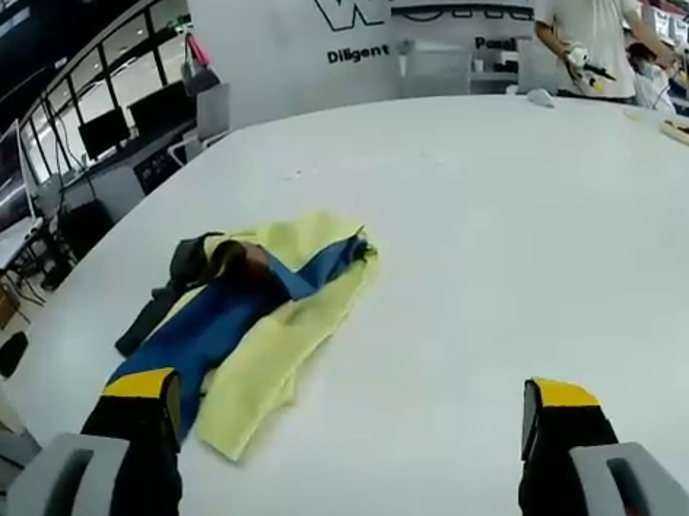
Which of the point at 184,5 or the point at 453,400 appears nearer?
the point at 453,400

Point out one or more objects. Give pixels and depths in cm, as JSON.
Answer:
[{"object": "white table", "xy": [517, 254], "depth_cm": 28.0}]

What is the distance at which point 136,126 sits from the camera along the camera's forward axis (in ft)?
9.70

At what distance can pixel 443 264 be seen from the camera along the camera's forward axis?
0.29 m

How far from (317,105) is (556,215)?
2606mm

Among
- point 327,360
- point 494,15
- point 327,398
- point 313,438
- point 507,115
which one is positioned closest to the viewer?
point 313,438

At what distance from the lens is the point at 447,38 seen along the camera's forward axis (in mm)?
1987

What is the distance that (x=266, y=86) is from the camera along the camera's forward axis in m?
2.40

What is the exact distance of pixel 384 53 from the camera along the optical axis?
85.27 inches

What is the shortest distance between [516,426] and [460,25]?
9.232ft

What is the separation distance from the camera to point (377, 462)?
16.2 cm

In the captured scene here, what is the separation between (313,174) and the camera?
544 millimetres

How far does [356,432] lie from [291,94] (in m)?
2.80

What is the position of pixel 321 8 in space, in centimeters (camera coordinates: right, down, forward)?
(-19.3, -209.2, 195.1)

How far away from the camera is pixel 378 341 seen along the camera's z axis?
24.0cm

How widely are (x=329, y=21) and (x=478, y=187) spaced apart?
8.266ft

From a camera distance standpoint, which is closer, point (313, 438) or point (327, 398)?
point (313, 438)

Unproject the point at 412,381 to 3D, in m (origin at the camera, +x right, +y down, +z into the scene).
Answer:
(0.048, 0.089, 0.205)
